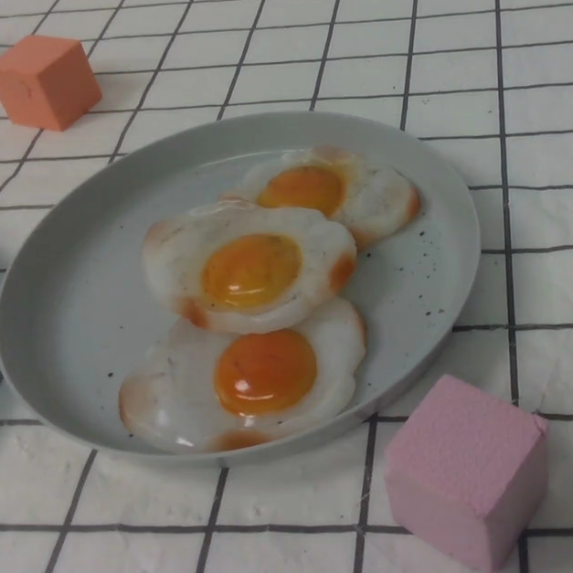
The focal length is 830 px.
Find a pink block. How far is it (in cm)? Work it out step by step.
Pixel: (467, 448)
Edge pixels: (425, 541), (506, 401)
Span in pixels = √((506 − 425)² + (541 − 401)²) = 162 px
Real span ≈ 4.8 cm
Depth = focal length × real span ÷ span in pixels = 830 × 4.8 ÷ 162 = 24.6 cm
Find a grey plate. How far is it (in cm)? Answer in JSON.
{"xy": [81, 320], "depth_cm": 33.3}
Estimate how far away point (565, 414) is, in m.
0.273
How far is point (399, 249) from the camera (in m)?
0.340
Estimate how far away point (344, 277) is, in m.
0.311
